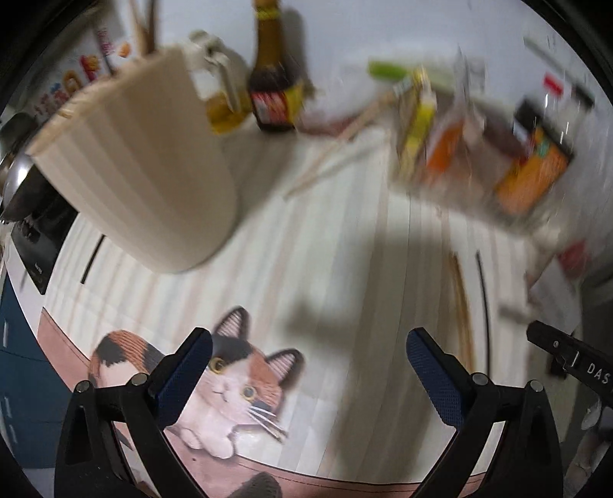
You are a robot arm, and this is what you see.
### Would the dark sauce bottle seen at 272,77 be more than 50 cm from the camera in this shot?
No.

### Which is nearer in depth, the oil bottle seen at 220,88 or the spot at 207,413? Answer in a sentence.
Of the oil bottle seen at 220,88 and the spot at 207,413, the one in front from the camera's view is the spot at 207,413.

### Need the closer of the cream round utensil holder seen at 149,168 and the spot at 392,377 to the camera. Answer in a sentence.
Comparing the cream round utensil holder seen at 149,168 and the spot at 392,377, the smaller distance from the camera belongs to the cream round utensil holder seen at 149,168.

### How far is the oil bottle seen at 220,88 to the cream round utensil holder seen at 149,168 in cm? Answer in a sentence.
Taking depth into account, the oil bottle seen at 220,88 and the cream round utensil holder seen at 149,168 are 23.3 cm apart.

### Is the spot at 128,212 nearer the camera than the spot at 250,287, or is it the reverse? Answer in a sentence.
In this photo, of the spot at 128,212 and the spot at 250,287, the one closer to the camera is the spot at 128,212.

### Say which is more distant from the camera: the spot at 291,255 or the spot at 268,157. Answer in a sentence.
Between the spot at 268,157 and the spot at 291,255, the one that lies farther from the camera is the spot at 268,157.

